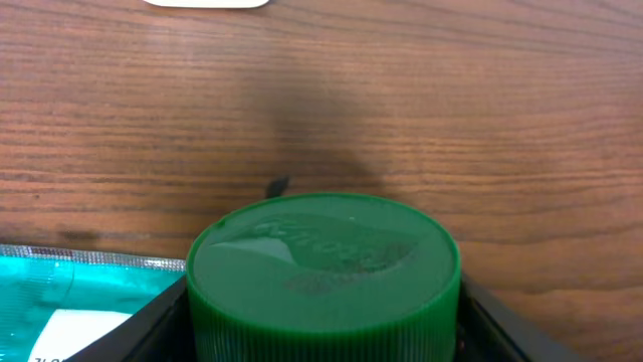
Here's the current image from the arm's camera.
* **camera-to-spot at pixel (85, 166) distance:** 0.156 m
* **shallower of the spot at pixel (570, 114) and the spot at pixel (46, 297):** The spot at pixel (46, 297)
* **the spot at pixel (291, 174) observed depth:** 0.174 m
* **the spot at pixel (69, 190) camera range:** 0.150 m
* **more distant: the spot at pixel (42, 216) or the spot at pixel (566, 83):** The spot at pixel (566, 83)
